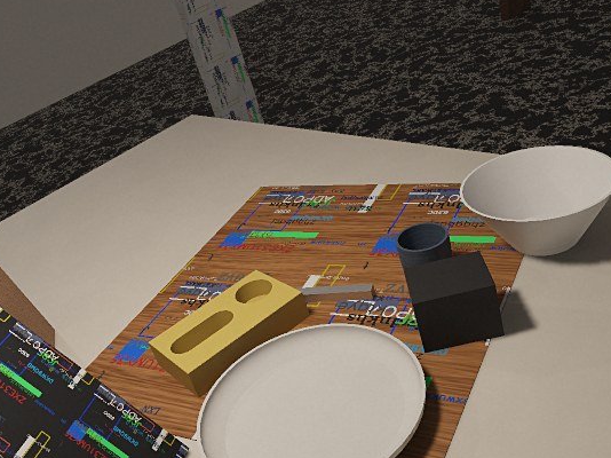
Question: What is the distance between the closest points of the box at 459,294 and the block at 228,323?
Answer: Approximately 10.2 centimeters

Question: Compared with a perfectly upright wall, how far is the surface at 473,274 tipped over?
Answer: Approximately 90°

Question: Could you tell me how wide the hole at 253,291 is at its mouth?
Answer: Approximately 3.8 centimeters

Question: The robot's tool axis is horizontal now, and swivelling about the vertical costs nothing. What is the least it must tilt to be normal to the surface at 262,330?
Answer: Approximately 0°

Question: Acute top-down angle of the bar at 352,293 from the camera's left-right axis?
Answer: Approximately 16°

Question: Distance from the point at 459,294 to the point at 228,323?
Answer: Approximately 23.0 centimeters

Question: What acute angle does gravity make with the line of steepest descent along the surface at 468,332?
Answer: Approximately 0°

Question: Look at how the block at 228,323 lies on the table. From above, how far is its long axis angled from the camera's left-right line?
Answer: Approximately 40°

